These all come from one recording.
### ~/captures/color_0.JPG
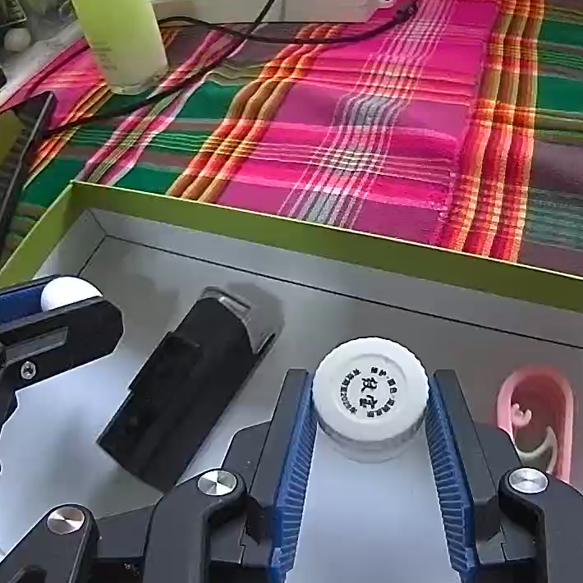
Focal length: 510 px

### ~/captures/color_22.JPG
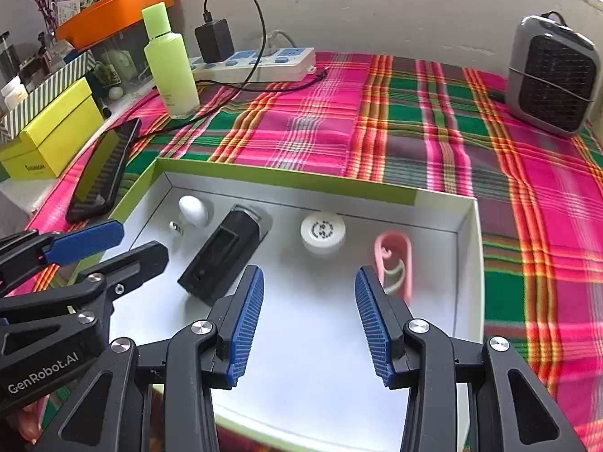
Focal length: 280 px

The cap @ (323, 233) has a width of 2.7 cm.
